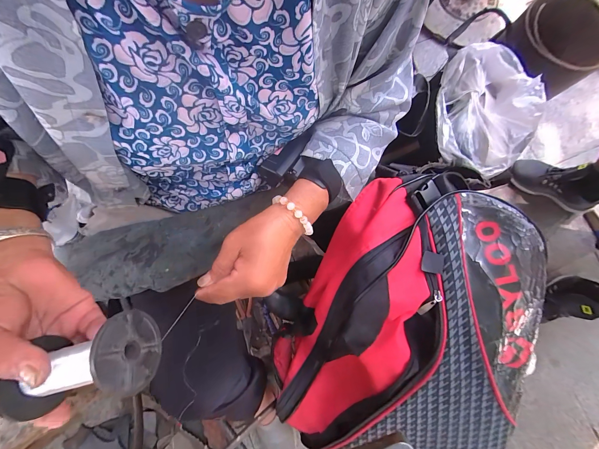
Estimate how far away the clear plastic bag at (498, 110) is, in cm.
62.7
